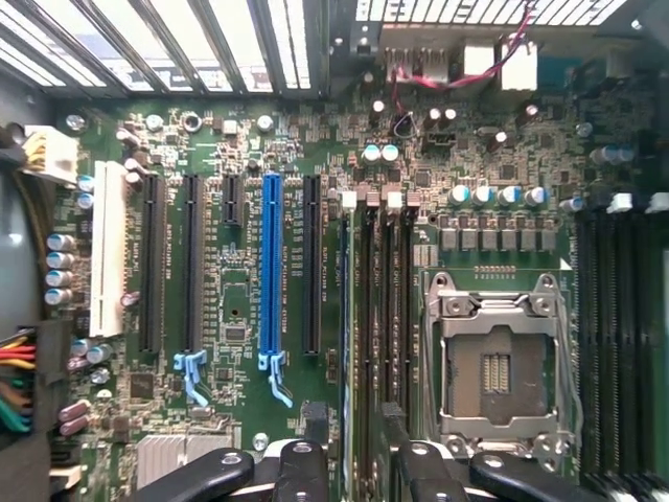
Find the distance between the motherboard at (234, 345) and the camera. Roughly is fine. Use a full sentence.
By my estimate, the motherboard at (234, 345) is 212 millimeters from the camera.
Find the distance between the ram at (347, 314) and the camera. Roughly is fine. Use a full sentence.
By my estimate, the ram at (347, 314) is 210 millimeters from the camera.
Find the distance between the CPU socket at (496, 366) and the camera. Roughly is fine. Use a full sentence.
By my estimate, the CPU socket at (496, 366) is 212 millimeters from the camera.
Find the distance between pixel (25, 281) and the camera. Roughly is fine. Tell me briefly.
By my estimate, pixel (25, 281) is 202 millimeters from the camera.
